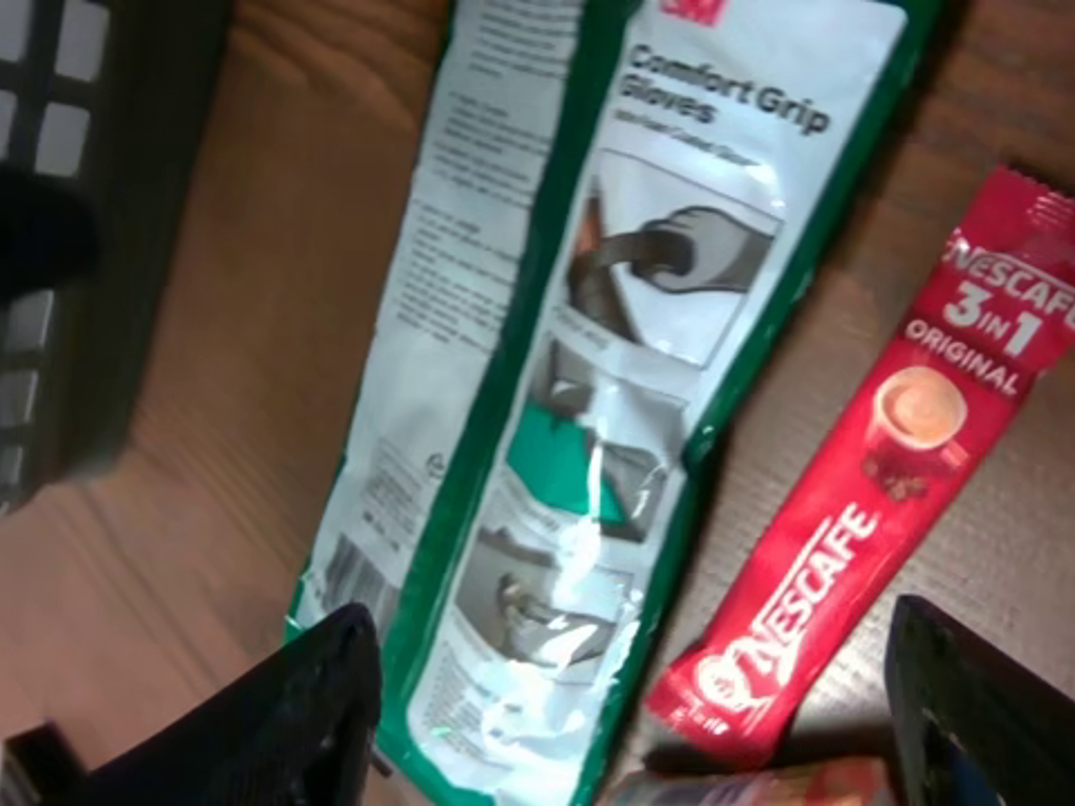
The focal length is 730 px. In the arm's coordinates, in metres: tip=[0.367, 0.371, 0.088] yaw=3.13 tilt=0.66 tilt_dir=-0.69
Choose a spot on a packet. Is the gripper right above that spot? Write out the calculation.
Packet: at (1042, 260)
Where the gripper would land: (812, 544)
Gap right in the picture ≈ 0.045 m
Gap up in the picture ≈ 0.063 m
Picture right, in the arm's axes = (cos(yaw), sin(yaw)) = (cos(3.13), sin(3.13)) = (-1.000, 0.012)
Picture up, in the arm's axes = (-sin(yaw), cos(yaw)) = (-0.012, -1.000)
Move = gap right * picture right + gap up * picture up = 0.045 * (-1.000, 0.012) + 0.063 * (-0.012, -1.000) = (-0.046, -0.062) m
New position = tip + move = (0.367, 0.371) + (-0.046, -0.062) = (0.321, 0.309) m
Distance to move = sqrt((-0.046)^2 + (-0.062)^2) = 0.077 m
Lined up (within 0.02 m)? 0.077 >= 0.02, so no
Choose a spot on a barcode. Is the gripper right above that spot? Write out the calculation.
Barcode: at (354, 583)
Where the gripper would land: (812, 544)
Gap right in the picture ≈ -0.154 m
Gap up in the picture ≈ -0.032 m
Picture right, in the arm's axes = (cos(yaw), sin(yaw)) = (cos(3.13), sin(3.13)) = (-1.000, 0.012)
Picture up, in the arm's axes = (-sin(yaw), cos(yaw)) = (-0.012, -1.000)
Move = gap right * picture right + gap up * picture up = -0.154 * (-1.000, 0.012) + (-0.032) * (-0.012, -1.000) = (0.154, 0.030) m
New position = tip + move = (0.367, 0.371) + (0.154, 0.030) = (0.521, 0.401) m
Distance to move = sqrt(0.154^2 + 0.030^2) = 0.157 m
Lined up (within 0.02 m)? 0.157 >= 0.02, so no
